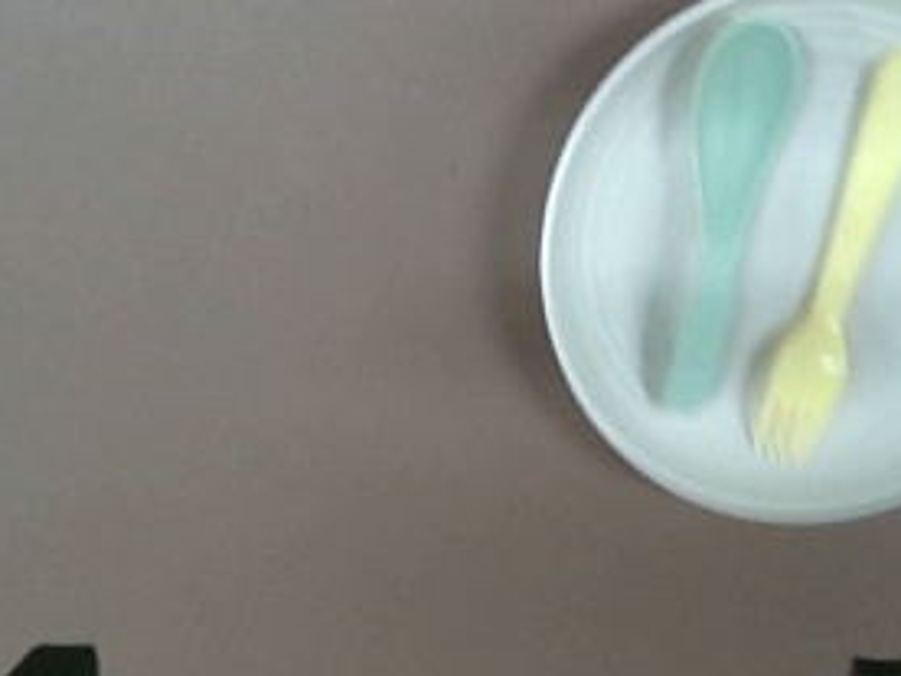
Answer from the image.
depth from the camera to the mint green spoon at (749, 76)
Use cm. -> 44.8 centimetres
